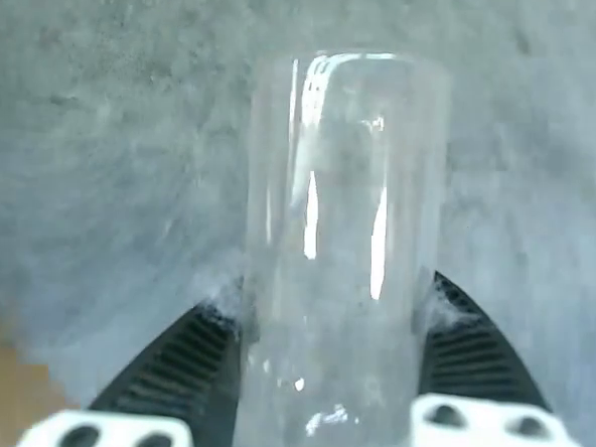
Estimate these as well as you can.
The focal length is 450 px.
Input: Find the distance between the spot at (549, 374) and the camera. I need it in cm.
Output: 15.1
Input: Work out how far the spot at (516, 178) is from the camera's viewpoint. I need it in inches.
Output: 5.6
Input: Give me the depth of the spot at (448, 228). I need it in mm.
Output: 146
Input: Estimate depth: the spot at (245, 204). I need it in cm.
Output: 14.7
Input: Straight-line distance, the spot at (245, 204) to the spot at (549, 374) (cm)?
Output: 11.4
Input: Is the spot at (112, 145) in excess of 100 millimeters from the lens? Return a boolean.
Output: true
